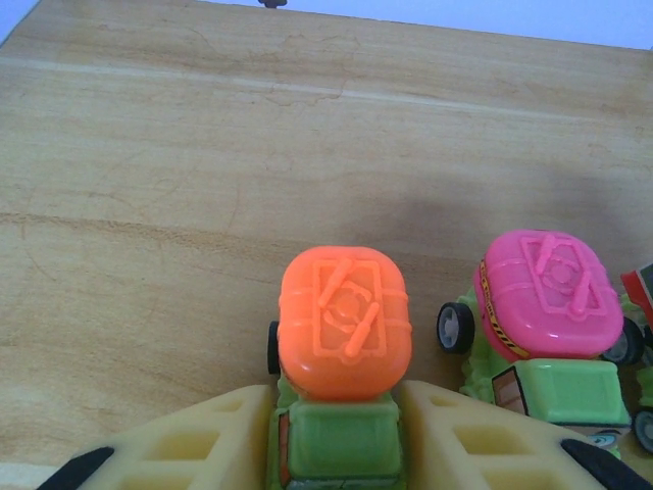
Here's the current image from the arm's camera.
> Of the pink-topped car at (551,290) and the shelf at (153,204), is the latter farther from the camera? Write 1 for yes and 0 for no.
1
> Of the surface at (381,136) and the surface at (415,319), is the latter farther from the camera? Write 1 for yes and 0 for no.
0
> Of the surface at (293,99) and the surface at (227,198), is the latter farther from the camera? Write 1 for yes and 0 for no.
0
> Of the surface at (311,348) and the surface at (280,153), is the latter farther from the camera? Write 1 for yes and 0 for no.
1
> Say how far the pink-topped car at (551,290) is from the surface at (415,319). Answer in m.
0.038 m
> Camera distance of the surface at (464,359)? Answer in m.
0.106 m
